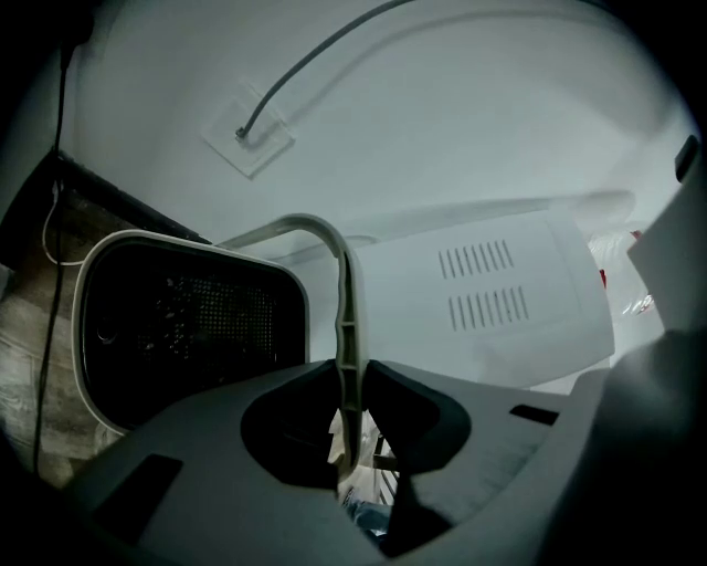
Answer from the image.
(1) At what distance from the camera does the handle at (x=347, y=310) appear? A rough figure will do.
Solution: The camera is 4 inches from the handle at (x=347, y=310).
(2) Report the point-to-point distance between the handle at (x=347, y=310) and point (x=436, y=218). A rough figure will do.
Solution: Straight line: 10 inches.
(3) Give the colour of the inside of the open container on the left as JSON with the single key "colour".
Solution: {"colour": "black"}
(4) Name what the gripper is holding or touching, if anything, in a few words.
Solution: A curved, pale handle
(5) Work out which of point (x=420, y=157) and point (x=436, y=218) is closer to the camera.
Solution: Point (x=420, y=157) is closer.
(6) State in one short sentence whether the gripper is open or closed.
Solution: The gripper is closed around something thin.
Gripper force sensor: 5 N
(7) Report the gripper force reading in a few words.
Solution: 5 N
